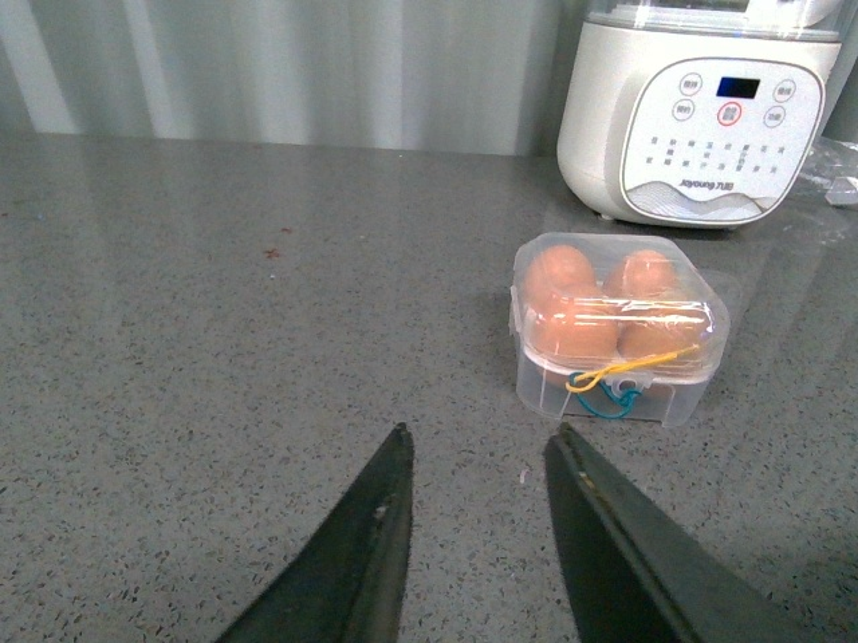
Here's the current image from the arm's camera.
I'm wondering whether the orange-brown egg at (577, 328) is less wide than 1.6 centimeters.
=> No
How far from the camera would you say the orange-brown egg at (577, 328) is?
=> 24.8 centimeters
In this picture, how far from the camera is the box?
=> 25.1 centimeters
